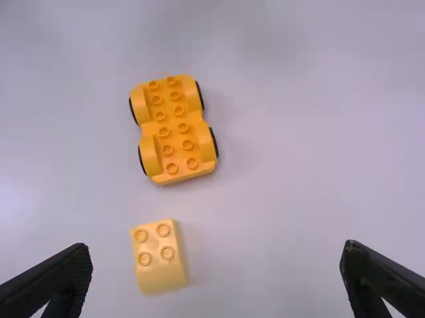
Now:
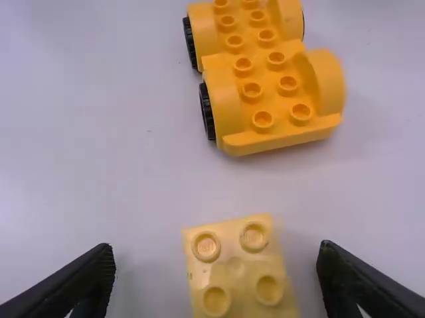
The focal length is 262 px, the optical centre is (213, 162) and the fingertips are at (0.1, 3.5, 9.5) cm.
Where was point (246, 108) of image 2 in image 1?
[163, 160]
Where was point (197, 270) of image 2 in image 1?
[136, 246]
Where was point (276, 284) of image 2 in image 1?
[171, 250]
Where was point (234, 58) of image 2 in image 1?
[158, 126]
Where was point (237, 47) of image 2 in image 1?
[160, 119]
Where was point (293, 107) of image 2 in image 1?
[187, 160]
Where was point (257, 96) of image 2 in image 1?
[169, 153]
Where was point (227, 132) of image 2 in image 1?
[153, 175]
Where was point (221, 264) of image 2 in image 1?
[147, 243]
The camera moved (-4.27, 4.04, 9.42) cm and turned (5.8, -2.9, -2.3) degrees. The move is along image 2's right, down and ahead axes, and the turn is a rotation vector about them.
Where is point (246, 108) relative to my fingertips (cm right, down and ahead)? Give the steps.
Same point in image 1: (163, 160)
Lens distortion: small
Corrected for the turn = (163, 160) rotated by (-5.8, 2.9, 2.3) degrees = (176, 185)
Shift in y = 185 − 108 = 77 px
Pixels from centre = 185 − 162 = 23 px
Depth = (focal length × move down − pixels from centre × move ahead) ÷ shift = (262 × 4.04 − 23 × 9.42) ÷ 77 = (1058.48 − 216.66) ÷ 77 = 841.82 ÷ 77 = 10.9 cm
Right of the camera = (x − centre x) × depth ÷ focal length = (246 − 213) × 10.9 ÷ 262 = 1.4 cm
Down from the camera = (y − centre y) × depth ÷ focal length = (108 − 162) × 10.9 ÷ 262 = -2.2 cm
Offset = (right, down, depth) − fingertips = (1.4, -2.2, 10.9) − (0.1, 3.5, 9.5) = (1.3, -5.7, 1.4) cm
Between the fingers? no
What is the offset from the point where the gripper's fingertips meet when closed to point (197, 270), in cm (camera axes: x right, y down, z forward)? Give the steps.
Same point in image 1: (136, 246)
Lens distortion: small
Corrected for the turn = (136, 246) rotated by (-5.8, 2.9, 2.3) degrees = (144, 272)
Shift in x = 144 − 197 = -53 px
Pixels from centre = 144 − 213 = -69 px
Depth = (focal length × move right − pixels from centre × move ahead) ÷ shift = (262 × (-4.27) − (-69) × 9.42) ÷ (-53) = (-1118.74 − (-649.98)) ÷ (-53) = -468.76 ÷ (-53) = 8.8 cm
Right of the camera = (x − centre x) × depth ÷ focal length = (197 − 213) × 8.8 ÷ 262 = -0.5 cm
Down from the camera = (y − centre y) × depth ÷ focal length = (270 − 162) × 8.8 ÷ 262 = 3.6 cm
Offset = (right, down, depth) − fingertips = (-0.5, 3.6, 8.8) − (0.1, 3.5, 9.5) = (-0.6, 0.1, -0.7) cm
Between the fingers? yes
